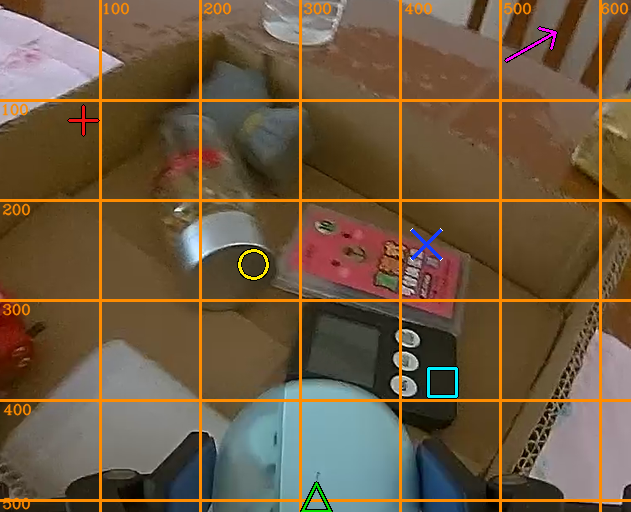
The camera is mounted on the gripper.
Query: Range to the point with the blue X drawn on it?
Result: 0.31 m
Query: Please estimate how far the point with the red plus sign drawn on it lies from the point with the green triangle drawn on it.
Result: 0.24 m
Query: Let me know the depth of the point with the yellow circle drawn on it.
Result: 0.25 m
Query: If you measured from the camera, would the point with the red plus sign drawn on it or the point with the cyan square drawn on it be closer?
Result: The point with the cyan square drawn on it
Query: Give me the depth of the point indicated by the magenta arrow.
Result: 1.05 m
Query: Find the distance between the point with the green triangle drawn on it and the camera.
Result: 0.12 m
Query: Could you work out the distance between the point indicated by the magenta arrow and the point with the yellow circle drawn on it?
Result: 1.03 m
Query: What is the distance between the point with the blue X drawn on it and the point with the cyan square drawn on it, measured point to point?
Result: 0.08 m
